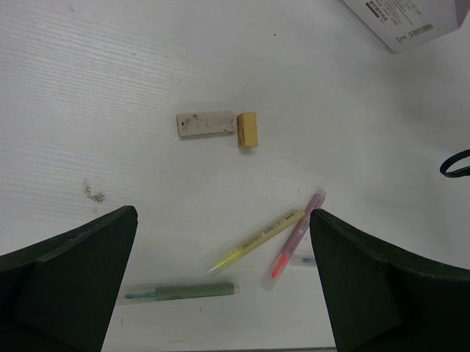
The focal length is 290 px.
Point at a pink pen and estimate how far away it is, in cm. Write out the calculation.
Pixel: (281, 260)
Opposite edges: (265, 288), (322, 191)
Size in the image = sqrt((322 - 265)^2 + (288 - 191)^2) = 113 px
Actual size ≈ 12.1 cm
Depth = focal length * actual size / size in the image = 290 * 12.1 / 113 = 31.1 cm
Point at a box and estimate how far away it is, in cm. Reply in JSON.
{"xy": [405, 23], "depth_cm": 29.9}
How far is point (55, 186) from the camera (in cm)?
23.6
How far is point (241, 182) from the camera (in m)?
0.287
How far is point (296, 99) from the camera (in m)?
0.303
